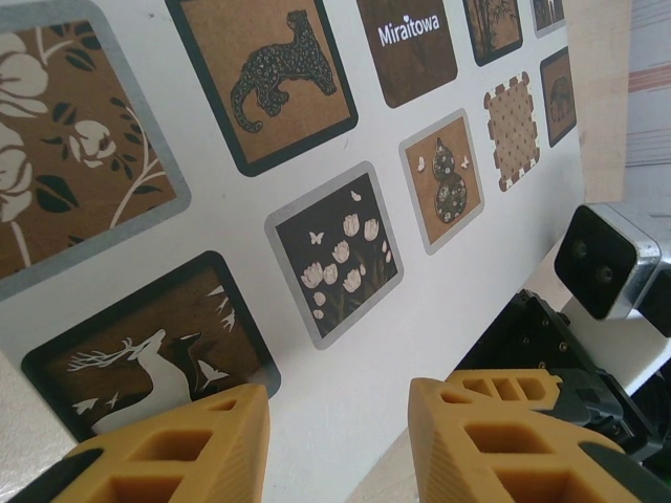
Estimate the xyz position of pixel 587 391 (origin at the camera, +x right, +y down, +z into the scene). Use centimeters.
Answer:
(10.3, 5.7, 16.3)

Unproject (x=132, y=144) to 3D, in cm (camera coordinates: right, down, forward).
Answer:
(-3.6, -1.9, 7.4)

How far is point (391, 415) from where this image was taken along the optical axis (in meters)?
0.127

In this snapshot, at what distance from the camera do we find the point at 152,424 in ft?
0.236

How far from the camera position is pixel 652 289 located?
0.159 m

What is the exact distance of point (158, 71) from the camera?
0.249 ft

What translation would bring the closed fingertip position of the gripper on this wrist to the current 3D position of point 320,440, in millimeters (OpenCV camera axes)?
(-4, 17, 15)

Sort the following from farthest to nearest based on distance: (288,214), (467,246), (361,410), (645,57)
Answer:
(645,57) > (467,246) > (361,410) > (288,214)

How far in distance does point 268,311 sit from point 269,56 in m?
0.058

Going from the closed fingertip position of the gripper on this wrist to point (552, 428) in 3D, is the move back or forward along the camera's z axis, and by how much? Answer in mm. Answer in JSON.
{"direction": "back", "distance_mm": 26}

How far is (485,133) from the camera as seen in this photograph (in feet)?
0.494

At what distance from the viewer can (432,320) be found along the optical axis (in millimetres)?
137

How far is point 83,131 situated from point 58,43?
0.55 inches

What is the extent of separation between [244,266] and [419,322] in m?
0.067

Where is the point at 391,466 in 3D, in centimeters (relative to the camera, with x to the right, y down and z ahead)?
(3.9, 14.1, 26.2)

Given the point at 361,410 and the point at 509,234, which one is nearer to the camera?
the point at 361,410

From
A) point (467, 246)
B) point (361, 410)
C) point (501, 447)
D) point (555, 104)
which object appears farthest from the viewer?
point (555, 104)

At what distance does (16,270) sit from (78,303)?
0.034ft

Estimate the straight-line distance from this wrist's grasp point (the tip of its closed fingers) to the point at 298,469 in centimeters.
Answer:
2.7

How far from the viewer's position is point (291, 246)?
0.322 ft

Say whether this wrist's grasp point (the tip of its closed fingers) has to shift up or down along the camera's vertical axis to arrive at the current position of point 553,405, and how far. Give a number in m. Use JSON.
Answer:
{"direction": "down", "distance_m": 0.026}

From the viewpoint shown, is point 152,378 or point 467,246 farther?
point 467,246

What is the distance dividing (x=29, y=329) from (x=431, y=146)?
113 mm

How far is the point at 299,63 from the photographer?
0.095 metres

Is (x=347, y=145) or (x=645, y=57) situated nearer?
(x=347, y=145)

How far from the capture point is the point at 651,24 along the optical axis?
1.818 feet

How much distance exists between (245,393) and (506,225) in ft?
0.418
